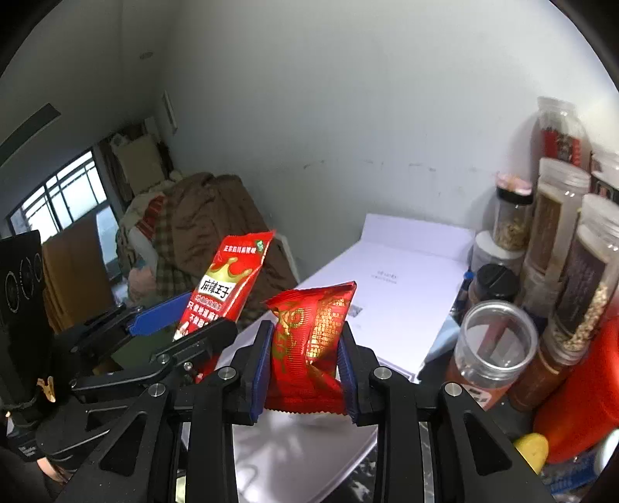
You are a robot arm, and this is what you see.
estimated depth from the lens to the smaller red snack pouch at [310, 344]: 10 cm
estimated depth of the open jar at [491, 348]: 20 cm
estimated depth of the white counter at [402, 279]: 33 cm
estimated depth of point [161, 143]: 224 cm
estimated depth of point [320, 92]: 40 cm
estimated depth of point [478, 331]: 20 cm
